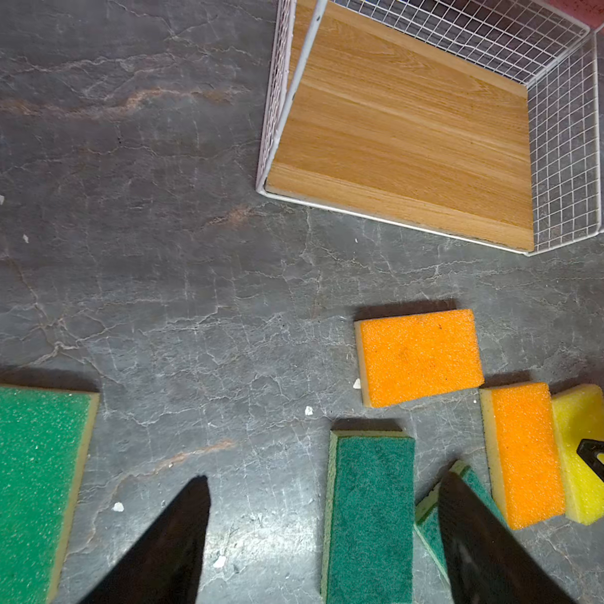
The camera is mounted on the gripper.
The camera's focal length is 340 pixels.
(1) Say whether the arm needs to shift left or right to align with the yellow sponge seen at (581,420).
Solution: right
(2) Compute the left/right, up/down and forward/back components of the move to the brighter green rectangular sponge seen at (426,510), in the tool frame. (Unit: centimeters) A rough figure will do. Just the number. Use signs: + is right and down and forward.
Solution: 9, 19, 12
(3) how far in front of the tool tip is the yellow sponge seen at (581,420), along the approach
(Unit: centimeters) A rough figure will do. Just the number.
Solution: 20
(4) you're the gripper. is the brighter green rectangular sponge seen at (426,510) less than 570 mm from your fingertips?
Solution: yep
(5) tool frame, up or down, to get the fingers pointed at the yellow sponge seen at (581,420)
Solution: down
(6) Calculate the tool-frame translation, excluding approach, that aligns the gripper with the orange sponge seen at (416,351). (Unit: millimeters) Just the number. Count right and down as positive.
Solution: 84, 83
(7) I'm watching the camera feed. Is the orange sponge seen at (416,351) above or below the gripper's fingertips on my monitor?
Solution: above
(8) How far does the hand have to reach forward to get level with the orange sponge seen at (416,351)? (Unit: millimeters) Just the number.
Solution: 185
